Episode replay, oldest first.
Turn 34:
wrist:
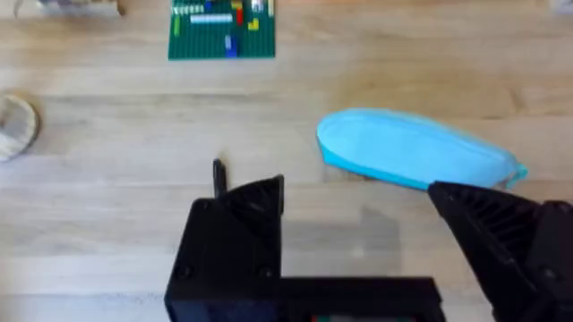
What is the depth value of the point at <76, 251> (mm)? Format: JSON {"estimate_mm": 421}
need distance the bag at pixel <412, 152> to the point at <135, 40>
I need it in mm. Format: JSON {"estimate_mm": 435}
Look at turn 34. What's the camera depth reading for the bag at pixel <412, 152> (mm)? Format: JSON {"estimate_mm": 383}
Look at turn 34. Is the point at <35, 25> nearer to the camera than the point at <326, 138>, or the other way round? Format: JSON {"estimate": "point at <326, 138>"}
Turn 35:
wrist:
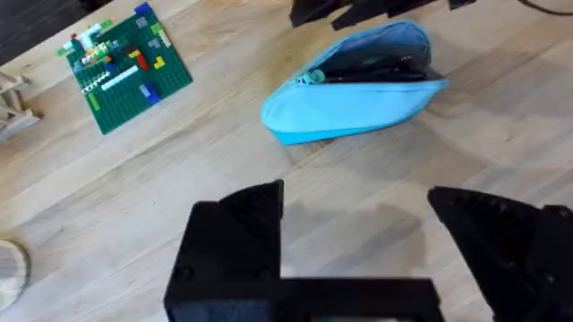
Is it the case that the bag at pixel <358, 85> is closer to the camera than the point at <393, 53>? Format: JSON {"estimate": true}
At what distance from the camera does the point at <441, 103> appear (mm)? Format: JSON {"estimate_mm": 455}
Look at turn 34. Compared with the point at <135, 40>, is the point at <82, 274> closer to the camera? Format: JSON {"estimate": true}
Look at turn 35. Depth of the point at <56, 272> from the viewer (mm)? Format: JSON {"estimate_mm": 467}
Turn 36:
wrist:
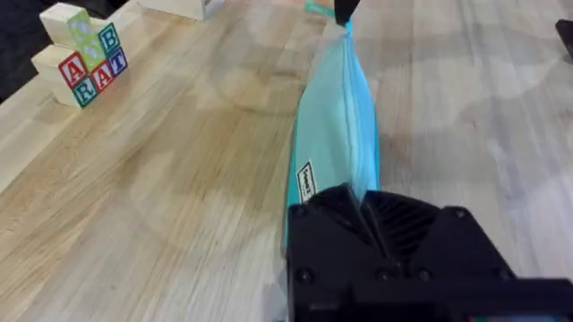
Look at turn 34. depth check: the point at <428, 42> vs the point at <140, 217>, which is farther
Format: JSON {"estimate": "point at <428, 42>"}
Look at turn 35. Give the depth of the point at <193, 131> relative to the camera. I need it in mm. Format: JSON {"estimate_mm": 487}
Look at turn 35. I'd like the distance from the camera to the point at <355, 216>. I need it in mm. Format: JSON {"estimate_mm": 438}
